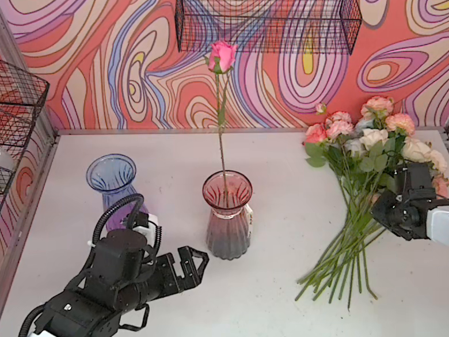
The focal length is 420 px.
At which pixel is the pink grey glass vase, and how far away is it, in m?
(227, 193), 0.893 m
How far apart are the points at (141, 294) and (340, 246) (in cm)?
52.0
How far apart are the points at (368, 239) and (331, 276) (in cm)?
13.7
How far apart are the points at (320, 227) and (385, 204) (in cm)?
18.5
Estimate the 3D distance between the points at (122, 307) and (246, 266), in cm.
41.8
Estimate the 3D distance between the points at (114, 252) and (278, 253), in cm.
50.3
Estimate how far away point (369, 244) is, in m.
0.987
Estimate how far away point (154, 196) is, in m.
1.105
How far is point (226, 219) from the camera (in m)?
0.851
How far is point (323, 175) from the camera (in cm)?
113.4
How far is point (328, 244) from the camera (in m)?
0.998
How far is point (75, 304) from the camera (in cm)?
53.7
